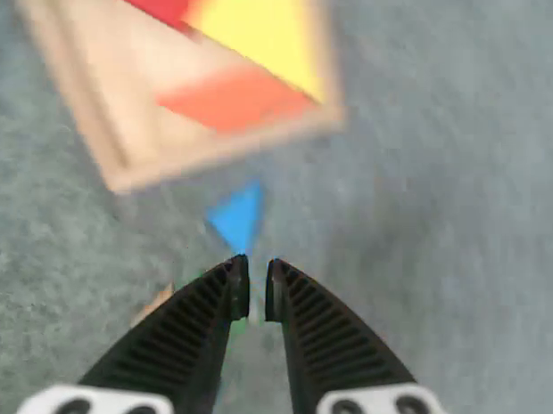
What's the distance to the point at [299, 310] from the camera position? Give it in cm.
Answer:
10.6 centimeters
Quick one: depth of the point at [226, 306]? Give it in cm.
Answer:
10.7 centimeters
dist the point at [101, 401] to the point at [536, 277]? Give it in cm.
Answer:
29.7 centimeters
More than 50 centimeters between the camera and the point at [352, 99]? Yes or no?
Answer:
no
